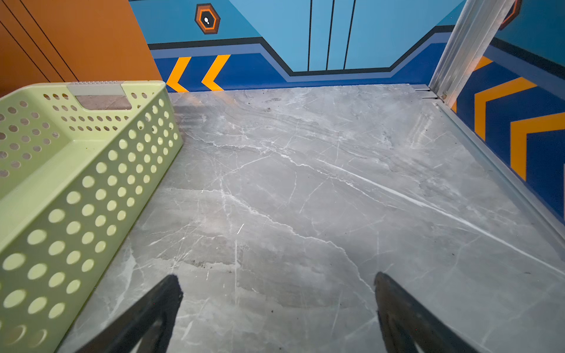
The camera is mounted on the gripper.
How far is the surface at (341, 128) from where the picture was taken?
A. 302 mm
B. 144 mm
C. 69 mm
D. 632 mm
-> A
Estimate how far the surface at (197, 67) lies from the surface at (401, 29) in the physical scene.
A. 400 mm
B. 182 mm
-> A
Guess how far the green basket at (76, 183) is from the lens.
A. 275 mm
B. 81 mm
C. 508 mm
D. 149 mm
-> D
Tell me the distance from the camera to the surface at (467, 68).
A. 218 mm
B. 353 mm
-> B
